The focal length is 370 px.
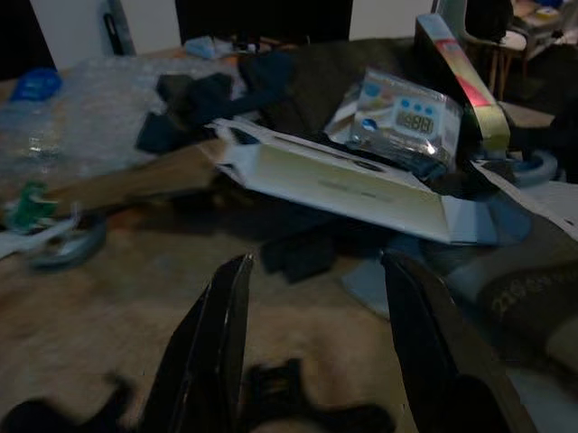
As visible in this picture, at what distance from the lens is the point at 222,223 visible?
0.902ft

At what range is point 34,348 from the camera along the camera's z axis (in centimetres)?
19.3

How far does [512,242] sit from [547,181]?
12.6 cm

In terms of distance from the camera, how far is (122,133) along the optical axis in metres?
0.311

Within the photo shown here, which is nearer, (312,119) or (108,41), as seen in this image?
(312,119)

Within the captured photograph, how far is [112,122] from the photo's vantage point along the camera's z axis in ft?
1.035

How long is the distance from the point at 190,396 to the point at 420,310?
0.165 ft

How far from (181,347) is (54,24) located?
100.7 cm

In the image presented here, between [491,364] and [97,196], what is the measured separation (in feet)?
0.838

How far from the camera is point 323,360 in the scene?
18.9 cm

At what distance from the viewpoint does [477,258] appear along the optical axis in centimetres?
20.0

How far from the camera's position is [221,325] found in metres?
0.077

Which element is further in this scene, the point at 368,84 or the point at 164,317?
the point at 368,84

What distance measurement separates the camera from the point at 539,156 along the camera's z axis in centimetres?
30.3

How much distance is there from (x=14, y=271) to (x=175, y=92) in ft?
0.544

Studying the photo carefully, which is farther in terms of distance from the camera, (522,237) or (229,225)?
(229,225)

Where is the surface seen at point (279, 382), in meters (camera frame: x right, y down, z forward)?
(-0.003, 0.084, 0.179)

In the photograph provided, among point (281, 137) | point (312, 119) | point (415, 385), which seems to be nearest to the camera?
point (415, 385)

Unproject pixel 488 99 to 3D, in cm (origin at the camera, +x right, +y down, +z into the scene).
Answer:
(17.6, -9.7, 32.2)

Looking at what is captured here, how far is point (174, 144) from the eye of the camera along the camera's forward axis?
294 millimetres

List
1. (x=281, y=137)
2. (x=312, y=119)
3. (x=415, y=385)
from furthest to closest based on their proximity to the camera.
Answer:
(x=312, y=119), (x=281, y=137), (x=415, y=385)

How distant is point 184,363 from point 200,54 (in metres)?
0.676

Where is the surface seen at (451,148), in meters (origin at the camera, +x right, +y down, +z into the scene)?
(0.133, -0.050, 0.298)
